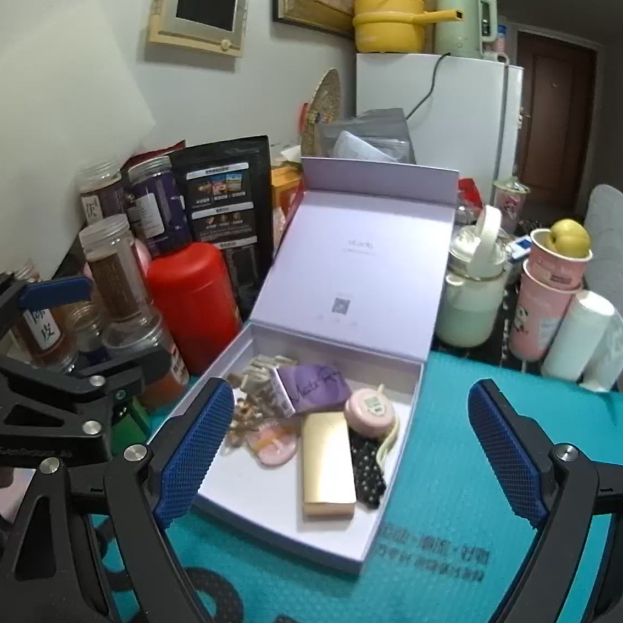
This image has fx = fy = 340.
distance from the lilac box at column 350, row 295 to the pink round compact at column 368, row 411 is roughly 14.6 cm
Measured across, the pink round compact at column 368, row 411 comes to 5.0 cm.
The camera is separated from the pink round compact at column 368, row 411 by 30.9 cm.
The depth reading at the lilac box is 40.5 cm.
